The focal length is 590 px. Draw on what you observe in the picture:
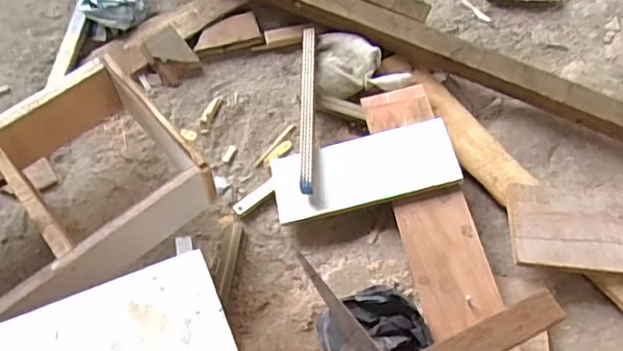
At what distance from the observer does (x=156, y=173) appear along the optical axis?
0.895 m

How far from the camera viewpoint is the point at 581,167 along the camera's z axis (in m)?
0.907

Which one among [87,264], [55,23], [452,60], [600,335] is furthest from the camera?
[55,23]

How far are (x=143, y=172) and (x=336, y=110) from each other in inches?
12.55

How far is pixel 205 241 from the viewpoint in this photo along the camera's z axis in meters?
0.854

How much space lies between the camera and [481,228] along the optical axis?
84.4cm

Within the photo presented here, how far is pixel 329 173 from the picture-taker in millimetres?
879

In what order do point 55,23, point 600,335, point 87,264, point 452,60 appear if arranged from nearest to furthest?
point 87,264, point 600,335, point 452,60, point 55,23

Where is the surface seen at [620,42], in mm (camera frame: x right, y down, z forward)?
(536, -231, 1018)

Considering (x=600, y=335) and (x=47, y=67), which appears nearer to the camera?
(x=600, y=335)

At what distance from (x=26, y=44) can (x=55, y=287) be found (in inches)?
20.43

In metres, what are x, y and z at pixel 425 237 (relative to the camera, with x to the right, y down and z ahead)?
(0.156, 0.085, 0.809)

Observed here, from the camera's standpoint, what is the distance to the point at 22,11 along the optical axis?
3.396ft

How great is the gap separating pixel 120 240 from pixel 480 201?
512 mm

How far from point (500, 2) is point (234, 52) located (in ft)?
1.593

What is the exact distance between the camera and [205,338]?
0.522 m

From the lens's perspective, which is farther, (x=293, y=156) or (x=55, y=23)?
(x=55, y=23)

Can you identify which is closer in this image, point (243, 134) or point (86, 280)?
point (86, 280)

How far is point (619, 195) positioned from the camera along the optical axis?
33.33 inches

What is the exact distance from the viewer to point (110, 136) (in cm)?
92.7

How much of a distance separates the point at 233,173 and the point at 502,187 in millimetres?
406

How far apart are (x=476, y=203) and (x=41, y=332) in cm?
60.5

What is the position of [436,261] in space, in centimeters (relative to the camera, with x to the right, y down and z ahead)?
(16.8, 11.6, 79.3)
